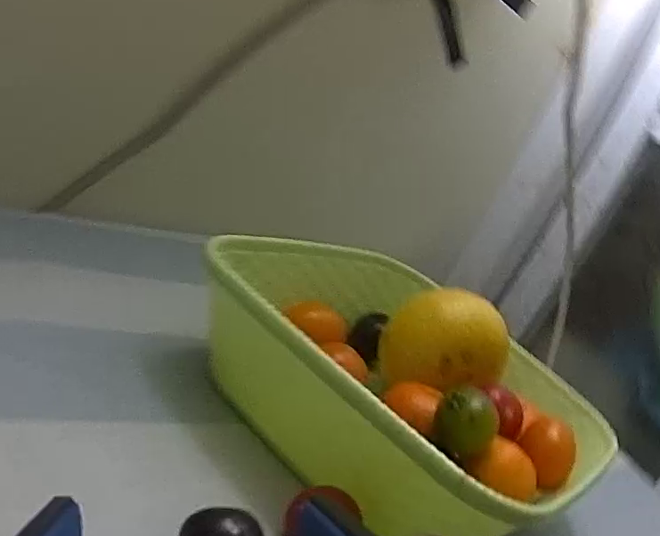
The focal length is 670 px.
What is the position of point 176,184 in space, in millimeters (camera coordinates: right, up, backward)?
(-101, 57, -435)

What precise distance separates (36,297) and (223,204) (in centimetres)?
21.0

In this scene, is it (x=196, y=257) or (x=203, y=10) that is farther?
(x=196, y=257)

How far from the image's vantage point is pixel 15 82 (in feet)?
1.070

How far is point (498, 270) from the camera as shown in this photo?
68.5 centimetres

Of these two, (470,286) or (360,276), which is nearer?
(360,276)

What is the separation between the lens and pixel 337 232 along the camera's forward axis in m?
0.562

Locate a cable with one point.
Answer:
[210, 74]

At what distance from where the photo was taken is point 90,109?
0.365 m

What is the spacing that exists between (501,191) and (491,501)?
1.734 ft

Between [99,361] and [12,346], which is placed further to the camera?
[99,361]

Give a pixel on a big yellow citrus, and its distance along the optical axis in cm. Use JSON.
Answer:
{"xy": [449, 337], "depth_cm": 30.6}

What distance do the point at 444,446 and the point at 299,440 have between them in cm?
6.1

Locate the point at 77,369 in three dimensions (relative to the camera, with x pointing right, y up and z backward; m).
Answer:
(-0.095, -0.038, -0.238)

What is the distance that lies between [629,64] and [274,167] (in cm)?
40.3

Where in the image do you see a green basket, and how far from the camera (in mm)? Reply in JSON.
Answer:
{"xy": [278, 369], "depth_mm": 233}

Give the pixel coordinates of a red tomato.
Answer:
(323,491)

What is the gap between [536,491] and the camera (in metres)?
0.280

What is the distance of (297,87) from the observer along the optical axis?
1.478 ft

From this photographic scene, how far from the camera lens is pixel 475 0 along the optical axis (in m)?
0.508

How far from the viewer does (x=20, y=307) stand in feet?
0.845
